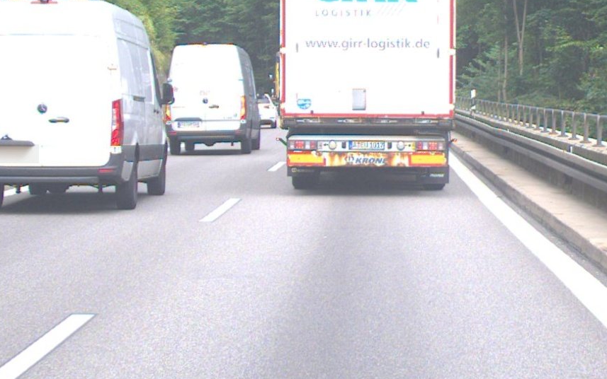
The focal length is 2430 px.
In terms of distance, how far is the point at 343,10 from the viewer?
34364mm

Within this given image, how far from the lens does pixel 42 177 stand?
28.7 metres

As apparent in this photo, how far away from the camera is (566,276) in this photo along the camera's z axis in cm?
2039

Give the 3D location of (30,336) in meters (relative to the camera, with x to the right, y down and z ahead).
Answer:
(-1.70, 0.91, 15.23)

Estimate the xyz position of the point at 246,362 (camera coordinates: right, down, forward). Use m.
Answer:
(-0.33, 0.99, 13.98)

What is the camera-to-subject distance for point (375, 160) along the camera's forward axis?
34.7 metres

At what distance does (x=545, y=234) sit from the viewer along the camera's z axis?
26358 millimetres

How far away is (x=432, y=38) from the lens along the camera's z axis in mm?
34327

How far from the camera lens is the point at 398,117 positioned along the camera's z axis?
34.5m

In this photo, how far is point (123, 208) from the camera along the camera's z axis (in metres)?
28.7

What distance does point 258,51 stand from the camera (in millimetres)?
57057
